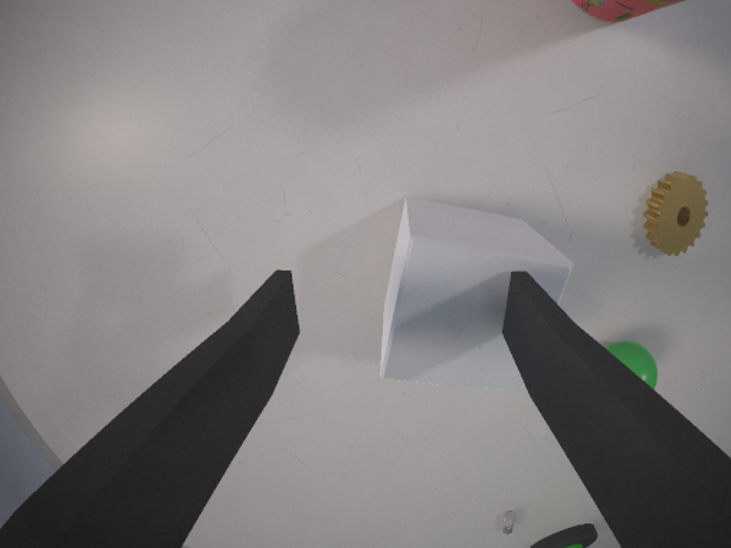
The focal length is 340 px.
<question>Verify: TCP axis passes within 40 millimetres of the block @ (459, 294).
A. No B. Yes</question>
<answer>B.</answer>
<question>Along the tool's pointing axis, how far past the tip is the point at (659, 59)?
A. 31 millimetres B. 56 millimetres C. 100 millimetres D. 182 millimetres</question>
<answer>B.</answer>
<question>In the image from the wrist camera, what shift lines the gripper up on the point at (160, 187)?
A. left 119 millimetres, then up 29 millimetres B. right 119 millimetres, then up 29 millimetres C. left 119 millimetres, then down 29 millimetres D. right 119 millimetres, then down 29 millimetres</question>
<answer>A.</answer>
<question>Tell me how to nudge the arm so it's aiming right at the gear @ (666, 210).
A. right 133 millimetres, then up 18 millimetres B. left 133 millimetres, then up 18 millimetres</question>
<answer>A.</answer>
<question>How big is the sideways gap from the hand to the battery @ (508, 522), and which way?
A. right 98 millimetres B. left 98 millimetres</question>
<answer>A.</answer>
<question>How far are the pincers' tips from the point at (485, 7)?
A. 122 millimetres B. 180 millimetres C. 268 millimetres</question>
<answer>A.</answer>
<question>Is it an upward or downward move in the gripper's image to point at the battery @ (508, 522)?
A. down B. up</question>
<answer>A.</answer>
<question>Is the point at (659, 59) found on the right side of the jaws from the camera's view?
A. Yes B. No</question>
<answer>A.</answer>
